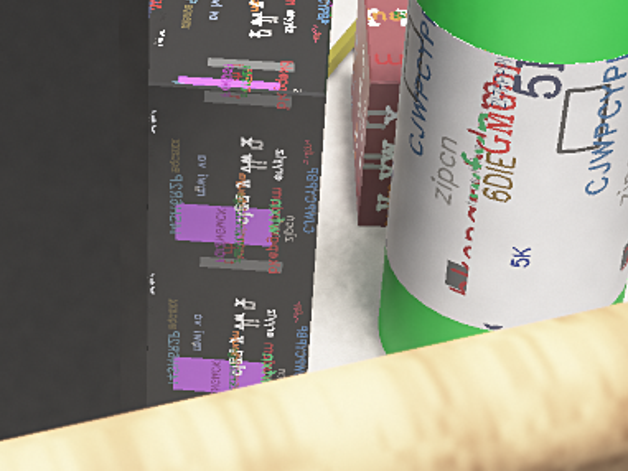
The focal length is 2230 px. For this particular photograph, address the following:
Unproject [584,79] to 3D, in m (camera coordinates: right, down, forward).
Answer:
(0.086, -0.049, 0.713)

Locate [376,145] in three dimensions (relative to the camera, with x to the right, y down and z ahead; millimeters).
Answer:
(24, -34, 857)

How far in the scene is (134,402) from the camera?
54.6 cm

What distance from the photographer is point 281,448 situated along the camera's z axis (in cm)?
27.9

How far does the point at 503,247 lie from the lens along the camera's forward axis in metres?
0.757

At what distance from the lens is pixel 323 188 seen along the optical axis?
0.901 m

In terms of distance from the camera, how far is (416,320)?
79.8 centimetres

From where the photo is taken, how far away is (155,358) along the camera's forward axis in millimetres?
737

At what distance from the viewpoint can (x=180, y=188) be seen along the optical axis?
69.0 cm

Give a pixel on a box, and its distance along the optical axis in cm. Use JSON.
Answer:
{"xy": [234, 149], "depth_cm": 67.9}

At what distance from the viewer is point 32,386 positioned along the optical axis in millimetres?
580
